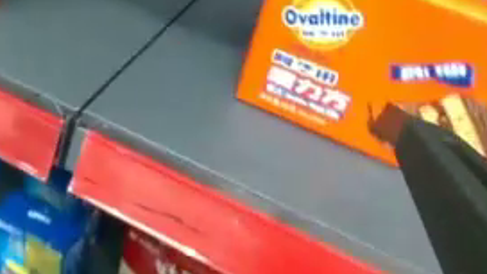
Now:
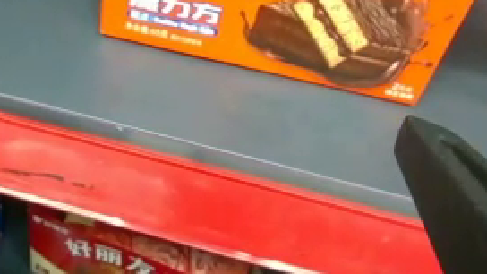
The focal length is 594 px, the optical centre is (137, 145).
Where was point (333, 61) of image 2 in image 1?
hidden
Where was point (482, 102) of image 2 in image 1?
out of view
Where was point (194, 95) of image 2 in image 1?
[309, 170]
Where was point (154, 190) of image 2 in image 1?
[259, 249]
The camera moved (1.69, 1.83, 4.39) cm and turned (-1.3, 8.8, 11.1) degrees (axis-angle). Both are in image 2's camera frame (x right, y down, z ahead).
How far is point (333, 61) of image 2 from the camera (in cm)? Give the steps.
In image 1: hidden, so can't triangulate
Depth ≈ 31.6 cm
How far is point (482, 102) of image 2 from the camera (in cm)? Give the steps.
In image 1: out of view, so can't triangulate
Depth ≈ 33.7 cm
